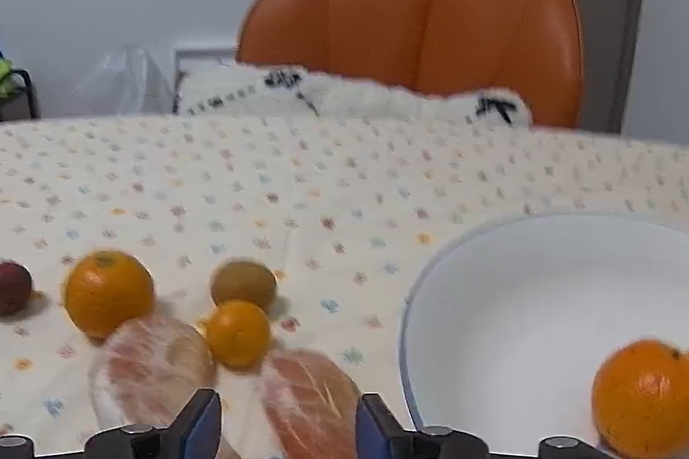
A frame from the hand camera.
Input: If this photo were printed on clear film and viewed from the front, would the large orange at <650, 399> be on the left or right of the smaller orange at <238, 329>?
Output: right
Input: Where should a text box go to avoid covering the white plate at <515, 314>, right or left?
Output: left
